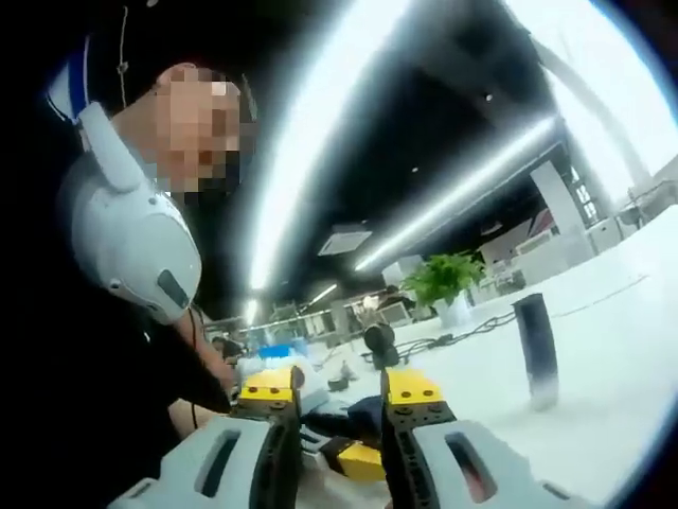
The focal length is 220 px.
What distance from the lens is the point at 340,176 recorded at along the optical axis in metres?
2.67

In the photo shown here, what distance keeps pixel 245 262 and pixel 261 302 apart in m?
1.64

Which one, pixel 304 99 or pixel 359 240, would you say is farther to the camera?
pixel 359 240

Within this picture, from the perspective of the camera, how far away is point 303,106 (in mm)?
1609

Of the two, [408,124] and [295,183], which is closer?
[408,124]

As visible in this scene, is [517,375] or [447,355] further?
[447,355]

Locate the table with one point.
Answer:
[593,424]

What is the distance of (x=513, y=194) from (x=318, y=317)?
532.5 centimetres

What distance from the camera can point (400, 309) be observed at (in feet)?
10.67

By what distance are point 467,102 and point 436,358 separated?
2.71 m

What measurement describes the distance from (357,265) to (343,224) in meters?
1.60

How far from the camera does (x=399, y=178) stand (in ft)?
9.78

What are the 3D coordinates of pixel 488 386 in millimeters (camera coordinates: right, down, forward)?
(206, 183, 244)

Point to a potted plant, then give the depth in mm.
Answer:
(440,281), 840 mm

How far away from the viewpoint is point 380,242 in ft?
15.32

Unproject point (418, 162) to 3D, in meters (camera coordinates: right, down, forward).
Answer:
(0.959, -1.341, 2.744)

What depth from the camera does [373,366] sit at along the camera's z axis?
0.67 metres

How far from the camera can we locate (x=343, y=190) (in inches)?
115.87

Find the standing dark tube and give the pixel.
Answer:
(535, 350)

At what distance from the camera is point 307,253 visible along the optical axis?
4.40m
